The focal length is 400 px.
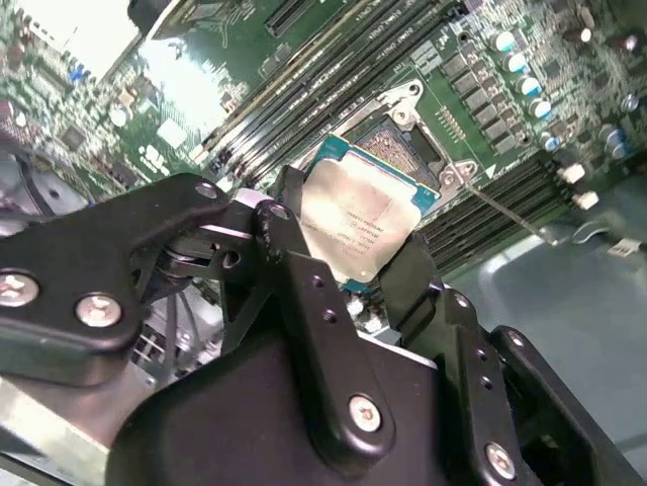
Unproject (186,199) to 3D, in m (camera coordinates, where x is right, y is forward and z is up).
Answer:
(-0.033, 0.097, 0.010)

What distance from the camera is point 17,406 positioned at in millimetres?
54

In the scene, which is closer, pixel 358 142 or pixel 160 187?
pixel 160 187

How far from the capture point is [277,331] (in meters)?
0.079

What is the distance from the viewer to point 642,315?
17.4 centimetres

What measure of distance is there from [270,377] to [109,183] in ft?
0.713

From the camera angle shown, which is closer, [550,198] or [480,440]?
[480,440]

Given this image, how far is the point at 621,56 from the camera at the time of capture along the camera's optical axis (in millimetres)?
196

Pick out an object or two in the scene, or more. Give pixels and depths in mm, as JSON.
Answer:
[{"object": "cpu", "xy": [354, 224], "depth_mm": 143}]

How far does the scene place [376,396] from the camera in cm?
6.6

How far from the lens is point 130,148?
0.749 feet

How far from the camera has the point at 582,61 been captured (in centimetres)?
19.7

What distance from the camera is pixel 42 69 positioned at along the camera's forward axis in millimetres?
207

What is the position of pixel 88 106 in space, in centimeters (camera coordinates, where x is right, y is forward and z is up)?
(-12.8, 21.6, 7.3)

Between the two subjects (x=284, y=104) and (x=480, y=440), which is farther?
(x=284, y=104)

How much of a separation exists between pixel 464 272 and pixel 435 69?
13.1 cm

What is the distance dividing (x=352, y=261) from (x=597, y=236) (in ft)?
0.516

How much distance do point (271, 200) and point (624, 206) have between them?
209 millimetres
